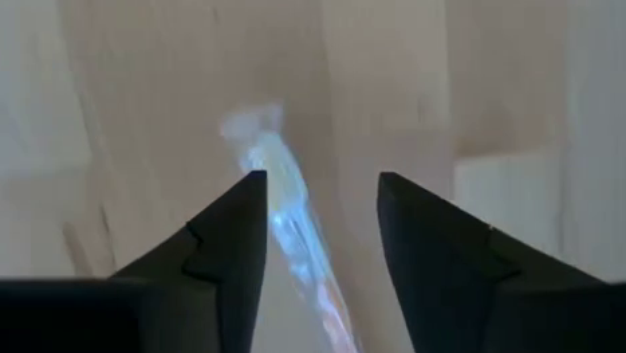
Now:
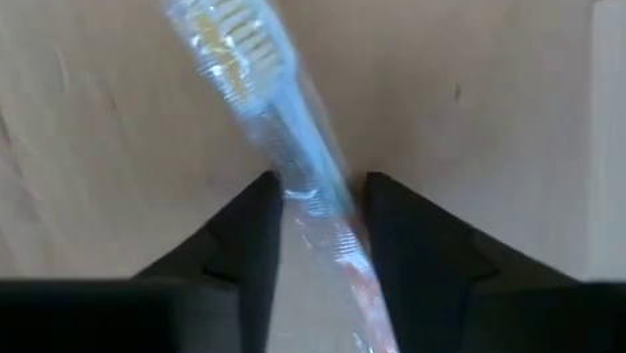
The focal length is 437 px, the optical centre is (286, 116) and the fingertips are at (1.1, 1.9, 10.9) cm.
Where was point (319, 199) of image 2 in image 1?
[309, 269]
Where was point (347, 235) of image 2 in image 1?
[325, 292]
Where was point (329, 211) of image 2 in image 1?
[314, 276]
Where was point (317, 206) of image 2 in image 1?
[306, 273]
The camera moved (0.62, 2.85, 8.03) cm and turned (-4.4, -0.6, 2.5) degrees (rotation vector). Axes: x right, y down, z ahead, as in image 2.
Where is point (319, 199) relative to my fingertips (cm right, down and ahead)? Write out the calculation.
Match in image 1: (309, 269)
Lens distortion: small
Corrected for the turn = (309, 269) rotated by (4.4, 0.6, -2.5) degrees = (319, 231)
Shift in y = 231 - 199 = 32 px
Pixels from centre = 231 - 116 = 115 px
Depth = (focal length × move down - pixels from centre × move ahead) / shift = (437 × 2.85 - 115 × 8.03) / 32 = (1245.45 - 923.45) / 32 = 322 / 32 = 10.1 cm
Right of the camera = (x - centre x) × depth / focal length = (319 - 286) × 10.1 / 437 = 0.8 cm
Down from the camera = (y - centre y) × depth / focal length = (199 - 116) × 10.1 / 437 = 1.9 cm
Offset = (right, down, depth) - fingertips = (0.8, 1.9, 10.1) - (1.1, 1.9, 10.9) = (-0.3, 0.0, -0.8) cm
If I closed now, would that point be between the fingertips? yes
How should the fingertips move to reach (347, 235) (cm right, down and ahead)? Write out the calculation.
Match in image 1: (325, 292)
Lens distortion: small, but the shift is too small to rely on once the turn is undone
Depth ≈ 10.0 cm
Right of the camera = (x - centre x) × depth / focal length = (347 - 286) × 10.0 / 437 = 1.4 cm
Down from the camera = (y - centre y) × depth / focal length = (235 - 116) × 10.0 / 437 = 2.7 cm
Offset = (right, down, depth) - fingertips = (1.4, 2.7, 10.0) - (1.1, 1.9, 10.9) = (0.3, 0.8, -0.9) cm
If I closed now, would that point be between the fingertips? yes
